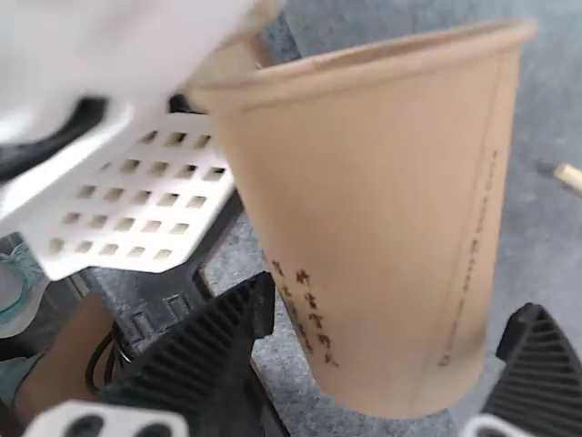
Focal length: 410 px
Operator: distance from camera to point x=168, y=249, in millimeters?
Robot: 136 mm.
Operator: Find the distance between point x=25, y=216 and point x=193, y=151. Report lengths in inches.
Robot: 1.9 in.
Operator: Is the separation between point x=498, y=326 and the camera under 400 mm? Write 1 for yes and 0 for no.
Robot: 1
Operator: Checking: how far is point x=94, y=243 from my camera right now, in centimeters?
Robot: 13.5 cm.
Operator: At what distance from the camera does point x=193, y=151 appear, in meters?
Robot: 0.126 m.
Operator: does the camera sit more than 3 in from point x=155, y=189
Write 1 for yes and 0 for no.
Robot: 1
